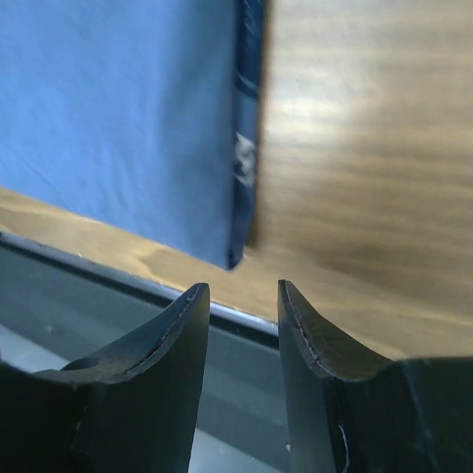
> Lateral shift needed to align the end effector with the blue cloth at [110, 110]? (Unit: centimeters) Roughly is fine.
My estimate is 5 centimeters to the left.
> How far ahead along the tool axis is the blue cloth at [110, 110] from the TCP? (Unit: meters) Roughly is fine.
About 0.05 meters along the axis.
